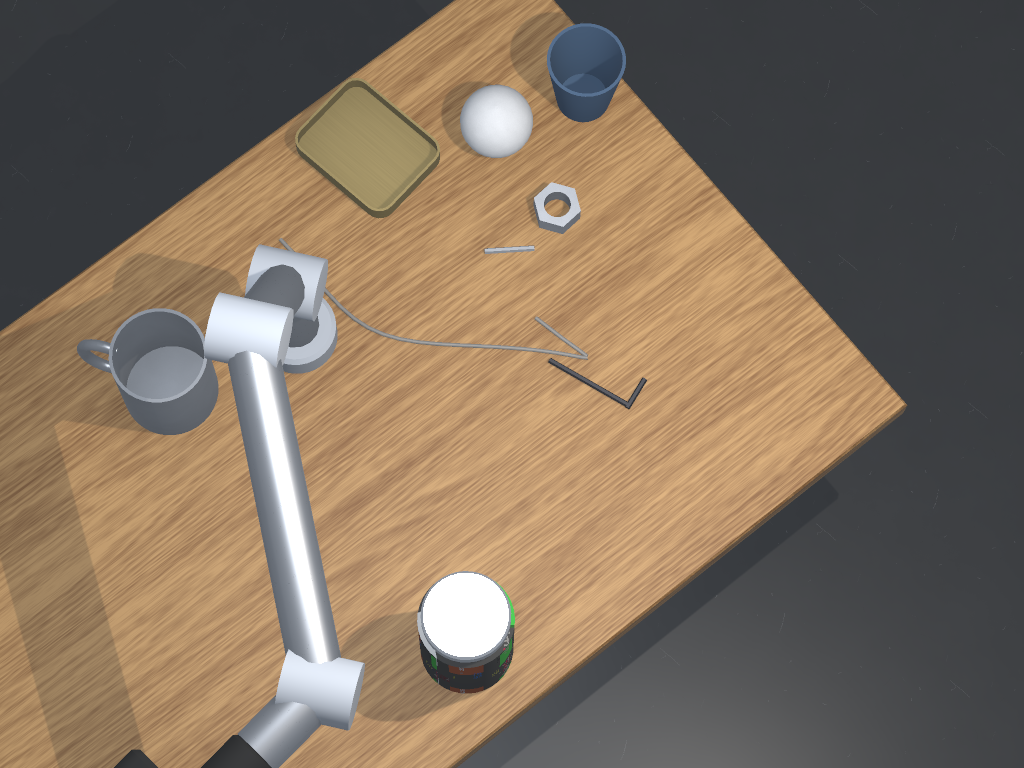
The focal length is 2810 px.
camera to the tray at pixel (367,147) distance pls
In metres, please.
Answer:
approx. 2.59 metres
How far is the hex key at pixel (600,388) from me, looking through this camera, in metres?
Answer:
approx. 2.52 metres
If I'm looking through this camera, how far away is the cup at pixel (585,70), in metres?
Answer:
approx. 2.60 metres
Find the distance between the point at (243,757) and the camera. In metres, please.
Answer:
approx. 2.16 metres
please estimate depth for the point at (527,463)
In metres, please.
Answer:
approx. 2.50 metres
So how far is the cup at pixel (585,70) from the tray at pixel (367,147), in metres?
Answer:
approx. 0.21 metres
